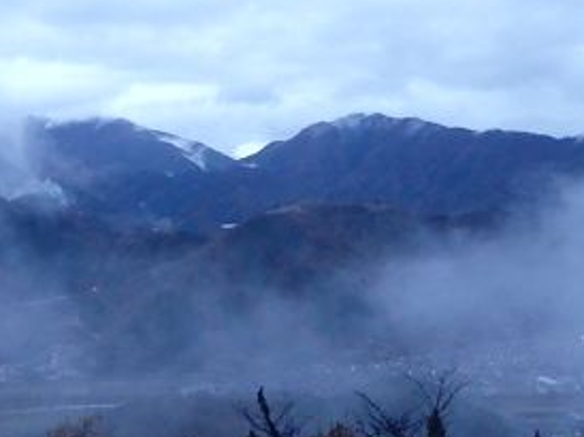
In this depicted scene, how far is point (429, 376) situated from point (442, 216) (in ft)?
117

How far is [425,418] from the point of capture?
503 inches

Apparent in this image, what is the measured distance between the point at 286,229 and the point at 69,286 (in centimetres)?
939

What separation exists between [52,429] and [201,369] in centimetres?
1035

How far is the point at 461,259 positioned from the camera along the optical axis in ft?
196

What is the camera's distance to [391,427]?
11133 mm

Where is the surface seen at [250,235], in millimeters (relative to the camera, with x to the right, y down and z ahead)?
(-1741, 721, 57737)

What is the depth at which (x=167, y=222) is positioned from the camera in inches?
2906

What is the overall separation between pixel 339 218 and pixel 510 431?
26.8m

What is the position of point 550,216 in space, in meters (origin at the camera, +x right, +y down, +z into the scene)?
(12.51, -0.10, 65.62)

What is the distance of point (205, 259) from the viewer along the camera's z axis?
2238 inches

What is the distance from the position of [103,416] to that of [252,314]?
1183 centimetres

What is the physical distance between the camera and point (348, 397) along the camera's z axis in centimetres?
3606

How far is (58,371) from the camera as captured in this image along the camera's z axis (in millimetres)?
52984

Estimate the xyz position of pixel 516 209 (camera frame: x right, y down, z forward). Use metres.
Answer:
(11.11, -0.42, 67.18)

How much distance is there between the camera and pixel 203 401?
42.3m

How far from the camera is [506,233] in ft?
204
